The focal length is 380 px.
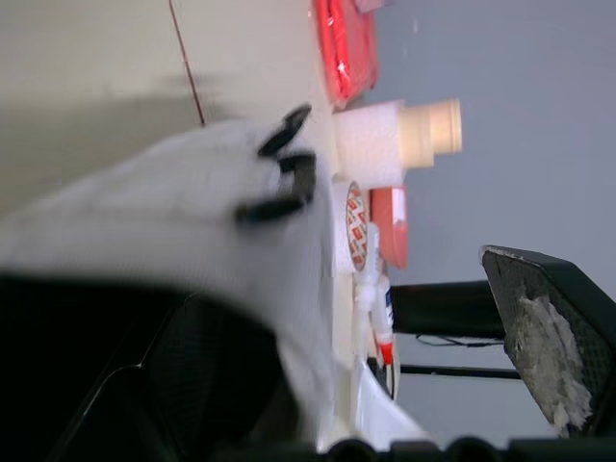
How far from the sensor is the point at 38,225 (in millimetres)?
77

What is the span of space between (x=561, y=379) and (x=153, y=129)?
0.417 ft

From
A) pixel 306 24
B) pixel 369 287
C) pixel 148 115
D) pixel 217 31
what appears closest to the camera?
pixel 148 115

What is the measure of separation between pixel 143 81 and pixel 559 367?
0.134 m

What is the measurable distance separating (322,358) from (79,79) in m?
0.092

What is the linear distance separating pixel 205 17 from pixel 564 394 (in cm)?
17.4

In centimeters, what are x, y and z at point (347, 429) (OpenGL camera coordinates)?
(3.3, -17.0, -32.7)

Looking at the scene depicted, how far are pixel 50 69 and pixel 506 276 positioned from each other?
121 millimetres

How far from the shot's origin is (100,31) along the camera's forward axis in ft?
0.337

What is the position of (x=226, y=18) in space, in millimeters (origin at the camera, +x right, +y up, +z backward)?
(-39, 100, -171)

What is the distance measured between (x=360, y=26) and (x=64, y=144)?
0.380m

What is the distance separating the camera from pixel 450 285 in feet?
1.622

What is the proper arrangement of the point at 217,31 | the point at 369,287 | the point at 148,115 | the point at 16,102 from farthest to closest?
the point at 369,287, the point at 217,31, the point at 148,115, the point at 16,102

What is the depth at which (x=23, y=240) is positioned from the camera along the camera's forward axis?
72 mm

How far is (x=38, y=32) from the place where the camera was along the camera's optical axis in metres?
0.086

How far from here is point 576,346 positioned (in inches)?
2.55

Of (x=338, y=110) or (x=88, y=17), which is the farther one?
(x=338, y=110)

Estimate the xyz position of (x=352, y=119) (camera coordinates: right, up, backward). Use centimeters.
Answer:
(4.0, 10.9, -35.3)

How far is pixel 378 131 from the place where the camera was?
349 mm

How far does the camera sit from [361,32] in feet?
1.307

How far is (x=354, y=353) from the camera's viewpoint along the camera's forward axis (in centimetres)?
37.0

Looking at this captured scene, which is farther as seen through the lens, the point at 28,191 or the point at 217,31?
the point at 217,31

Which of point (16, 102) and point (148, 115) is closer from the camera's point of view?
point (16, 102)
